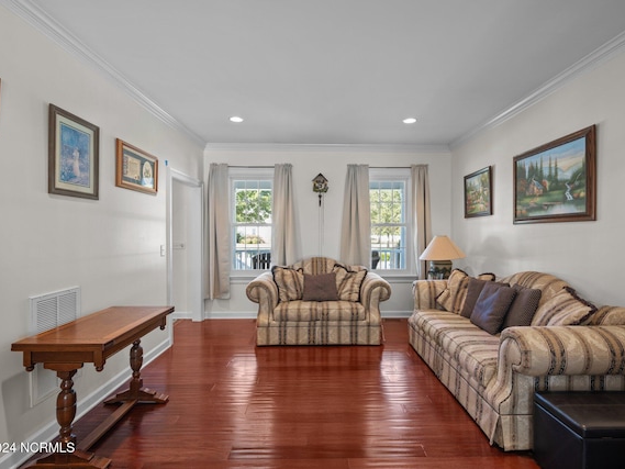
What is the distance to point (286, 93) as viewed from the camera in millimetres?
3363

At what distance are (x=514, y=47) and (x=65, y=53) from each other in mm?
3127

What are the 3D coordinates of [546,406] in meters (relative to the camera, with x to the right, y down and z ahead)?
(1.29, 0.95, 1.90)

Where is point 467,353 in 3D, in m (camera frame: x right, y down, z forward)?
(1.14, 0.87, 2.55)

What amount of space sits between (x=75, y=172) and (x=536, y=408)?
3353 mm

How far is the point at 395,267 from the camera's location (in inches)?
217

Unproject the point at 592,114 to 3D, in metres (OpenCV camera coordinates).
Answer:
(2.12, -0.91, 2.59)

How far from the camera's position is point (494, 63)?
2.70 meters

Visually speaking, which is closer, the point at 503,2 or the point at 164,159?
the point at 503,2

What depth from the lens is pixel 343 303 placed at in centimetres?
428

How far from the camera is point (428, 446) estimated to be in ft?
7.13

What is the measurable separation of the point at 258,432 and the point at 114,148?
256cm

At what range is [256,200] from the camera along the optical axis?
551 cm

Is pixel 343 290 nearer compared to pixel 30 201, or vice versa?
pixel 30 201

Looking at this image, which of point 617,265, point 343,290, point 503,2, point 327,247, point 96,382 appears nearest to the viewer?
point 503,2

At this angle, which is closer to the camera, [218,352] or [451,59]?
[451,59]

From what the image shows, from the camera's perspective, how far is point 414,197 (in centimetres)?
529

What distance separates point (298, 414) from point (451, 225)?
3.88 metres

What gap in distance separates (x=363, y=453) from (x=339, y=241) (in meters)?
3.46

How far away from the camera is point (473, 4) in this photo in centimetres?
200

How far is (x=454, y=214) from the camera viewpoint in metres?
5.31

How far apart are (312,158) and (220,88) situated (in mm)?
2279

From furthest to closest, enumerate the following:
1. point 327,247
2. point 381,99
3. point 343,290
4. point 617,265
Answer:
point 327,247 → point 343,290 → point 381,99 → point 617,265
